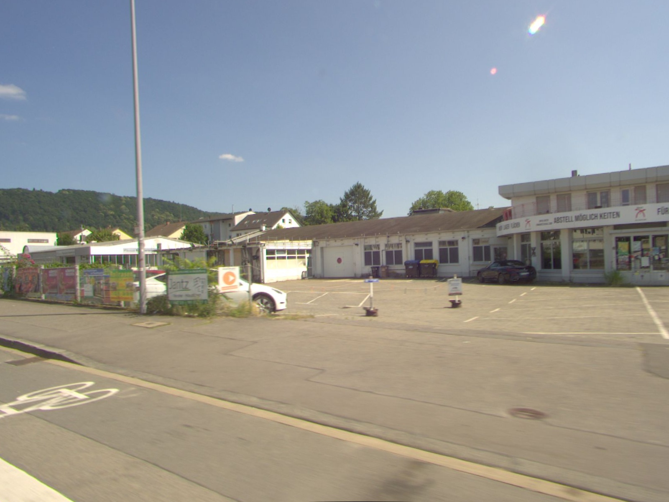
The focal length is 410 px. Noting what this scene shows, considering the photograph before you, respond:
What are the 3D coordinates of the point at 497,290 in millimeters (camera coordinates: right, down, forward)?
(8093, 1905, 19862)

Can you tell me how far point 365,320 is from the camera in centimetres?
1100

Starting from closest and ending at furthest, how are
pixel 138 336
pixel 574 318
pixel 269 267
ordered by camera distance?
pixel 138 336 → pixel 574 318 → pixel 269 267

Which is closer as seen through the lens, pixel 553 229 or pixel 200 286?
pixel 200 286

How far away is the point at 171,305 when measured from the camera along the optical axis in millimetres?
10443

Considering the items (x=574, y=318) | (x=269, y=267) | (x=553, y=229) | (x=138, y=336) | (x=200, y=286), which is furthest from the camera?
(x=269, y=267)

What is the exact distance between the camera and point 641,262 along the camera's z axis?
18716 mm

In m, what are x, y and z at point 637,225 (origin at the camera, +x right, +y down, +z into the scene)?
(15.57, -1.28, 20.23)

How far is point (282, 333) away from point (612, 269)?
19.9m

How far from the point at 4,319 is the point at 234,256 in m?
27.5

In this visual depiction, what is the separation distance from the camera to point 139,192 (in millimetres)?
10869

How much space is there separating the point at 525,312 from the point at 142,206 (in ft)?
38.2

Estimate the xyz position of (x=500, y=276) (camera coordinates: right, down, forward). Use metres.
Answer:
(9.73, 1.45, 23.46)

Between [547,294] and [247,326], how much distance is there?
13950mm

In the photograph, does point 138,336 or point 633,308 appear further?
point 633,308

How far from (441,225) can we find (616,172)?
14.0 m

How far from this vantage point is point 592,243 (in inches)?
860

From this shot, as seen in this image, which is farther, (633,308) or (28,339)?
(633,308)

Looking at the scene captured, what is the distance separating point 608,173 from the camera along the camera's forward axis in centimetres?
2652

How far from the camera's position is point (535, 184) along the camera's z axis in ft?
95.6

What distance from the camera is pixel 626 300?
560 inches

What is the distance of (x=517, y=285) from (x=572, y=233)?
13.4 ft

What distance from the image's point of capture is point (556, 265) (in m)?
23.7
